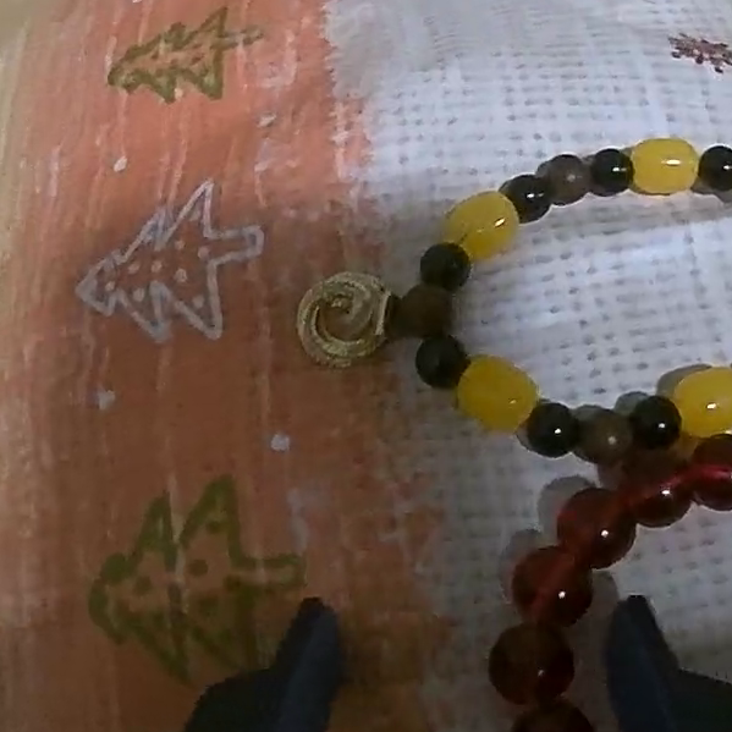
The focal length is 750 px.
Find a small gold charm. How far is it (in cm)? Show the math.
Pixel: (340, 317)
Opposite edges: (297, 319), (387, 319)
Apparent size = 387 - 297 = 90 px
Real size: about 1.8 cm
Depth = focal length * real size / apparent size = 750 * 1.8 / 90 = 15.0 cm
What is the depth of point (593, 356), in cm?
14.0
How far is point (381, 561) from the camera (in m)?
0.127
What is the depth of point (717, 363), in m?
0.139
